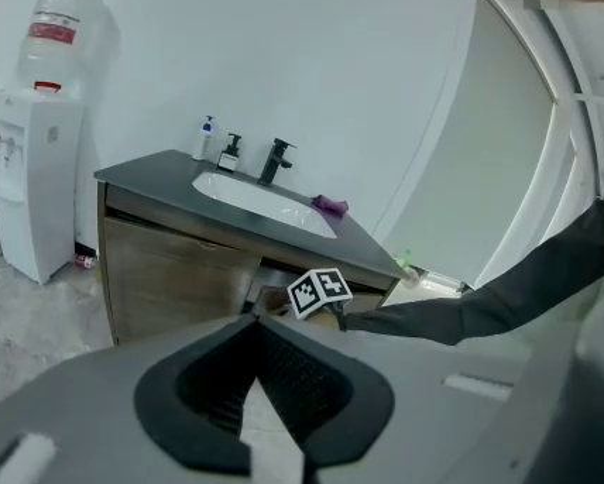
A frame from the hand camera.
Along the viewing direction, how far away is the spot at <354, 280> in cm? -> Maybe 55.8 cm.
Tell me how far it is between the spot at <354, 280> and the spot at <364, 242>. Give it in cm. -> roughly 17.4 cm
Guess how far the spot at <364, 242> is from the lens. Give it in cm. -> 68.9 cm from the camera.
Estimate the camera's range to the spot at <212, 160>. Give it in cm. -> Maybe 72.9 cm.
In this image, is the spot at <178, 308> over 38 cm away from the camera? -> yes
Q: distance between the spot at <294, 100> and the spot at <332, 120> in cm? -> I'd say 16.9 cm.
